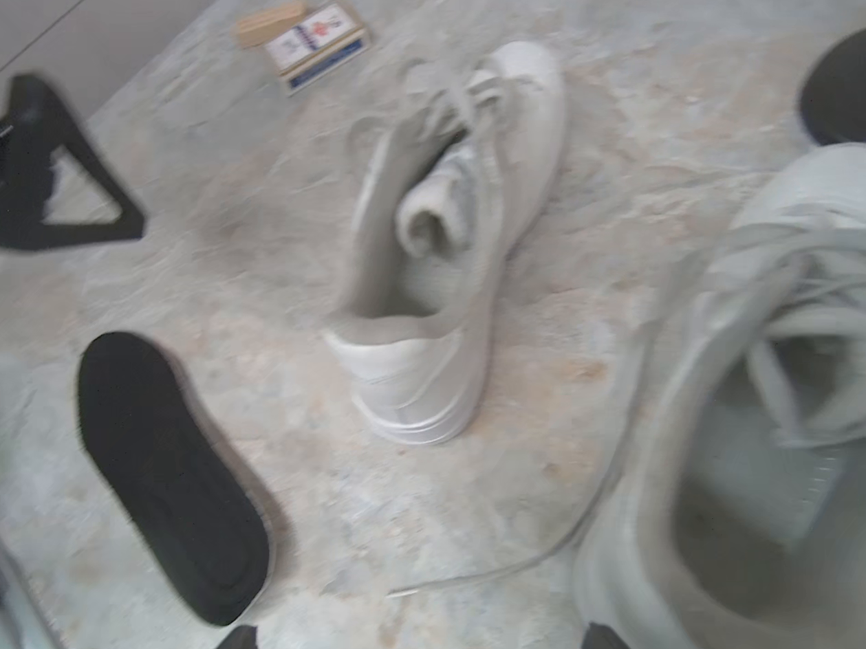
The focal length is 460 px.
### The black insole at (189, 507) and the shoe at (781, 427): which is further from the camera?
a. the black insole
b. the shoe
a.

